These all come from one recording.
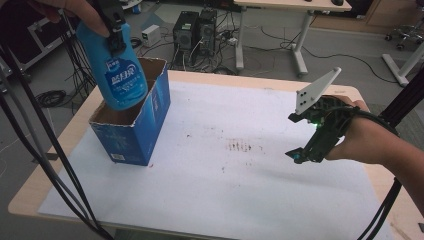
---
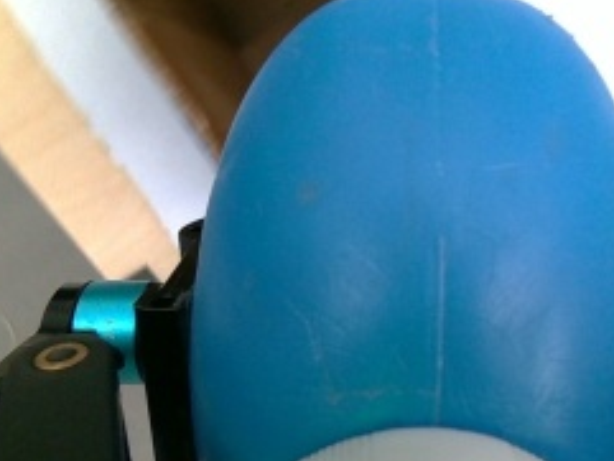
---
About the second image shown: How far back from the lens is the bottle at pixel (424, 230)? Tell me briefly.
About 6.7 cm.
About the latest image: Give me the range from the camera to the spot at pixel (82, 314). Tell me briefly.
Looks like 9.0 cm.
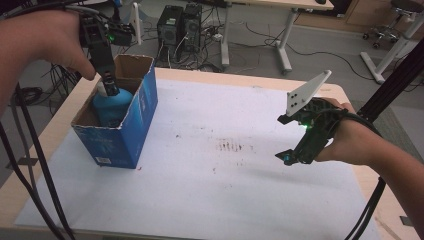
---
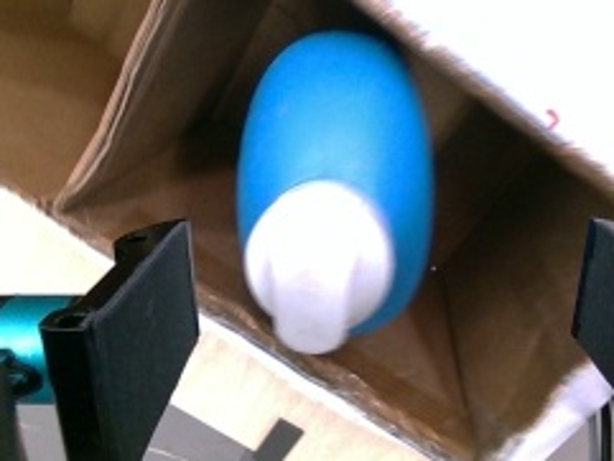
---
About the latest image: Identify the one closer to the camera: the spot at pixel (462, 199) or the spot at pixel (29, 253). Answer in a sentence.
The spot at pixel (462, 199) is nearer.
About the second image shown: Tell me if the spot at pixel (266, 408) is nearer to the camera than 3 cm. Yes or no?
No.
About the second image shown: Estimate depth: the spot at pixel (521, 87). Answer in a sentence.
That's 7.3 cm.
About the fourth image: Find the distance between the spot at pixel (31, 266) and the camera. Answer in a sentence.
The camera is 40.2 cm from the spot at pixel (31, 266).
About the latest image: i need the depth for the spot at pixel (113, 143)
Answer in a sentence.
That's 17.3 cm.
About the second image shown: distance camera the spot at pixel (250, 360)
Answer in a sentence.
The camera is 7.0 cm from the spot at pixel (250, 360).
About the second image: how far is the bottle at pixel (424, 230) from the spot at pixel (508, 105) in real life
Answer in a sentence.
I'd say 2.1 cm.
